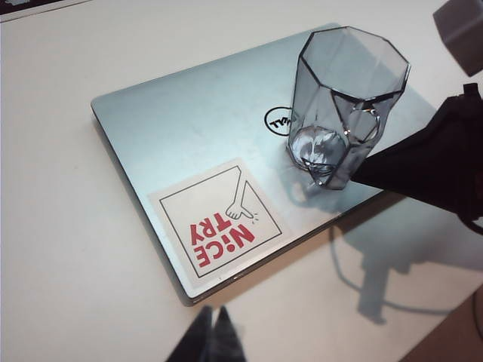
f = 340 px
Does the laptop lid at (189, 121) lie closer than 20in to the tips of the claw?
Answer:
yes
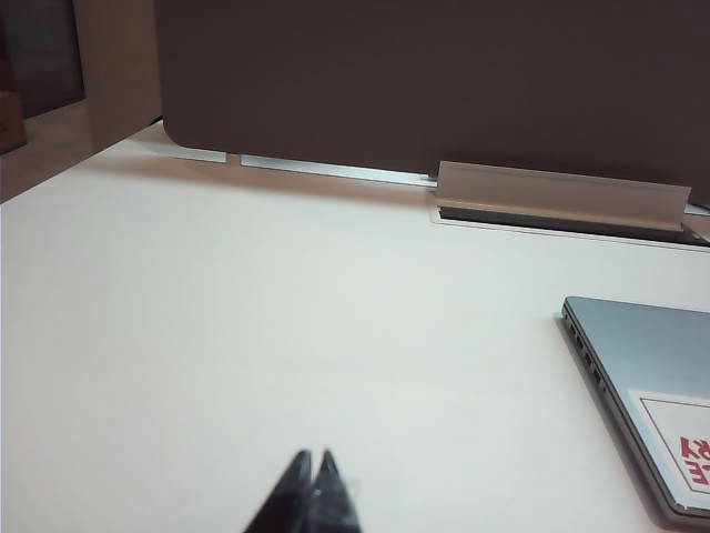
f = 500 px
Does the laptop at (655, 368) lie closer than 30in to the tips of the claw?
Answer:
yes
